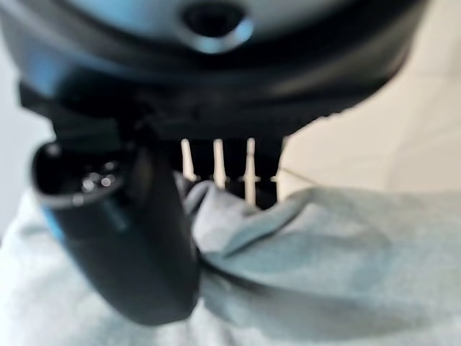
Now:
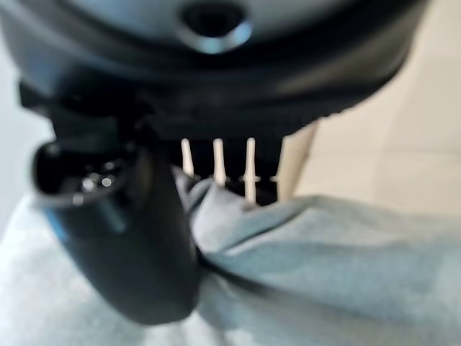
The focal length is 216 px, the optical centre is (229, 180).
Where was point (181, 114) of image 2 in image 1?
on the gripper
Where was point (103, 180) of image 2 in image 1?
on the gripper
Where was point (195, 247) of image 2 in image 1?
on the gripper
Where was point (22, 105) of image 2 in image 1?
on the gripper
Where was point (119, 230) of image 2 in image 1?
on the gripper
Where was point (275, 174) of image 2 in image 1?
on the gripper
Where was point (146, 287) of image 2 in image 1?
on the gripper
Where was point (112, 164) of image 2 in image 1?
on the gripper
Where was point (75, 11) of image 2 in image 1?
on the gripper
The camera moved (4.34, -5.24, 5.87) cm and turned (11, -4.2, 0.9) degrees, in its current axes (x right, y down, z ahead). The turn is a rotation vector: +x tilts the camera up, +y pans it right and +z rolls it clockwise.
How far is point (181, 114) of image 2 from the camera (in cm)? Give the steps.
Same point in image 1: it moves with the camera, so can't triangulate
Estimated depth: about 6.1 cm
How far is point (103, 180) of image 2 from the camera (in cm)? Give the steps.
Same point in image 1: it moves with the camera, so can't triangulate
Estimated depth: about 6.4 cm
